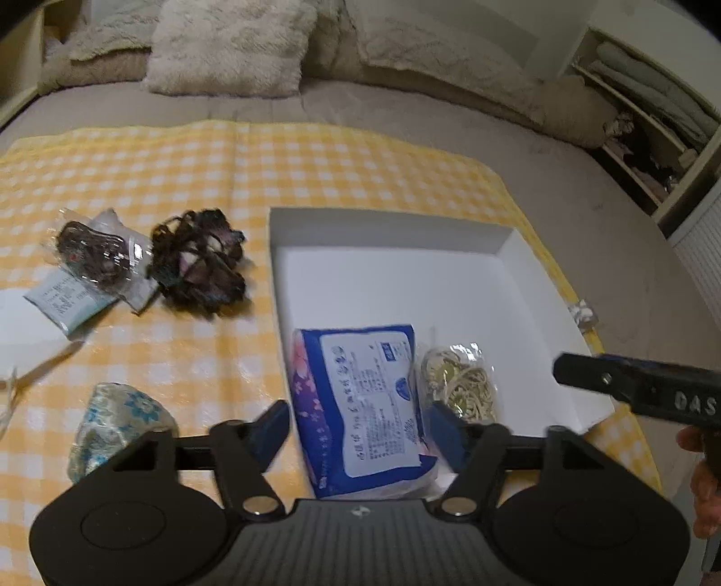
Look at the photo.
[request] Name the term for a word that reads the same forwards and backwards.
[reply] A palindrome
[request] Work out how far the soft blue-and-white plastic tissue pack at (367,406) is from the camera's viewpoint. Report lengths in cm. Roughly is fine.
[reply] From the lens, the soft blue-and-white plastic tissue pack at (367,406) is about 20 centimeters away.
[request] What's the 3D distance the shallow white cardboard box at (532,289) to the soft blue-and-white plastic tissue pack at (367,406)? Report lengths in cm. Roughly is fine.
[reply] The shallow white cardboard box at (532,289) and the soft blue-and-white plastic tissue pack at (367,406) are 30 centimeters apart.
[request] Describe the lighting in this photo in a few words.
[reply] Soft, fairly even indoor light
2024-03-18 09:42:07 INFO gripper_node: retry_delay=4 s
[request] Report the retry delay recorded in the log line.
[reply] The retry delay is 4 s.
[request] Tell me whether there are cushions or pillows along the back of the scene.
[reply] Yes, several pale, textured cushions sit along the back.
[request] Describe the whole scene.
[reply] A yellow-and-white checked cloth is spread over a beige surface, with a white open box on it holding a blue-and-white plastic package and a small clear packet. A dark crumpled bundle and some small packets lie to the left of the box, and pale cushions and a shelf of folded fabric are behind. Black gripper jaws show at the bottom, and a dark cylindrical device marked RODES or similar reaches in from the right.
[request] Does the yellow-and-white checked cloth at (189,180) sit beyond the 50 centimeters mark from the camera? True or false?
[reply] False
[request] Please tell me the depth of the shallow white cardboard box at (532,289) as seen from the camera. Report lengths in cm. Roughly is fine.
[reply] In this image, the depth of the shallow white cardboard box at (532,289) is roughly 39 centimeters.
